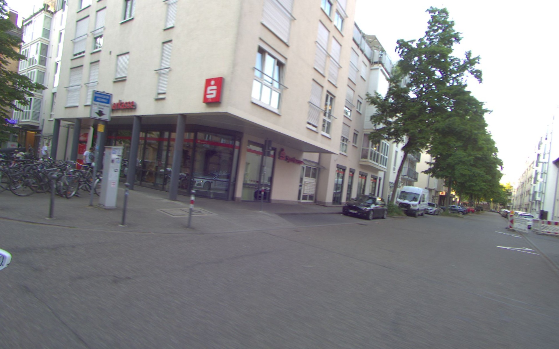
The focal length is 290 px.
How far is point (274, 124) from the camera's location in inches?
453

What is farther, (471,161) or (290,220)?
(471,161)

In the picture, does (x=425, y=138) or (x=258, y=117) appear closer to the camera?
(x=258, y=117)

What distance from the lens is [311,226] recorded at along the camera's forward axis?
10.9 metres

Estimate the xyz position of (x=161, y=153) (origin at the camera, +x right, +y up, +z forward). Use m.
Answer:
(-7.15, 1.66, 17.24)

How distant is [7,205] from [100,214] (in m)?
2.13

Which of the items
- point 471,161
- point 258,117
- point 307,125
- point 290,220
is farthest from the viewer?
point 471,161

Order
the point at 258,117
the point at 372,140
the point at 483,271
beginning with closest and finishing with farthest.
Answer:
the point at 483,271
the point at 258,117
the point at 372,140

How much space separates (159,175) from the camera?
17201mm

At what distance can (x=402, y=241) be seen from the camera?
1003 centimetres

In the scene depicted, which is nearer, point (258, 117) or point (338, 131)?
point (258, 117)

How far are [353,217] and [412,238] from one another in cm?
575

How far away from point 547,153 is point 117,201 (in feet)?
181

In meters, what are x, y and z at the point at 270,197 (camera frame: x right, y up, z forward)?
(-0.57, -0.79, 15.94)

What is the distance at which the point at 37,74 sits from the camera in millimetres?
29479

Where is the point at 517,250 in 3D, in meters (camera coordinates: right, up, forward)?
(9.64, -2.66, 11.69)

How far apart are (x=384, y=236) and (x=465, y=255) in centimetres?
264

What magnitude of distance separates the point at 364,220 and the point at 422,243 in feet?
19.4

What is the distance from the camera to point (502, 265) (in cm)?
792

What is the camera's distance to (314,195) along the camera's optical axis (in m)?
21.1

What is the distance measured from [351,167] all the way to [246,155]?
40.3ft

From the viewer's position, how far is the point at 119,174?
27.2 ft

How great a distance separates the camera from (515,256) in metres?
9.79
